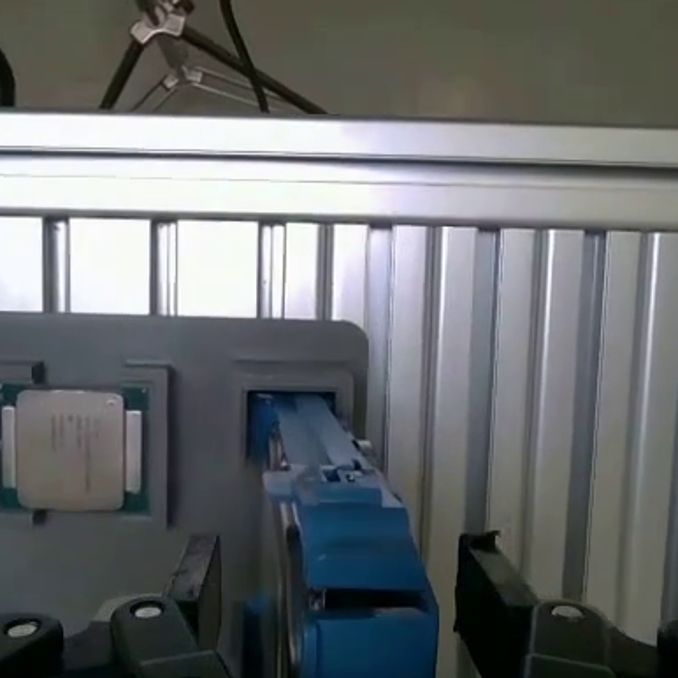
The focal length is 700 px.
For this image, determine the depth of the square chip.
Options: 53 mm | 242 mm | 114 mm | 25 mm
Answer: 242 mm
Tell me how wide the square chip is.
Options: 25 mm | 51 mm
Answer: 51 mm
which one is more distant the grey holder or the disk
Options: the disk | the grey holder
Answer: the grey holder
